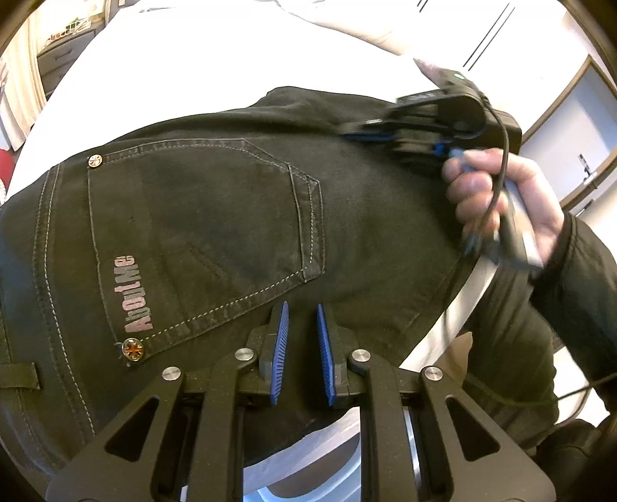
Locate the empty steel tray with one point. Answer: This photo doesn't show any empty steel tray.
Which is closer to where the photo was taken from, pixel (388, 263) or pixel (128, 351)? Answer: pixel (128, 351)
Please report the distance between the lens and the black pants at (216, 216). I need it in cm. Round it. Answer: 12 cm
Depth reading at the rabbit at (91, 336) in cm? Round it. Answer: This image doesn't seem to have a rabbit in it.
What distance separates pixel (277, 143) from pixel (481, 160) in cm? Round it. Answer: 14 cm
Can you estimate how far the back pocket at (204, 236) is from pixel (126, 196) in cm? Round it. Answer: 6 cm
